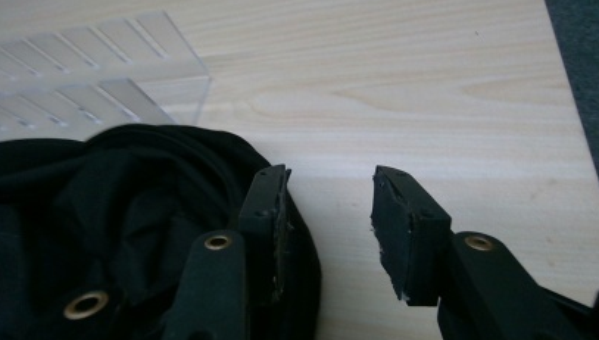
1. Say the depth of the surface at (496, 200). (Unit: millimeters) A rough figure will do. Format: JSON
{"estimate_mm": 167}
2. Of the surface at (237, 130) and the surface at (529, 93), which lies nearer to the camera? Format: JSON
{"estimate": "surface at (529, 93)"}
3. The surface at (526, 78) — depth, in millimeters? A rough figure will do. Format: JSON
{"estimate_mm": 197}
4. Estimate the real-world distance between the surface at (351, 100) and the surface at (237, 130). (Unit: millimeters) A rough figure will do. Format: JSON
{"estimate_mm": 88}
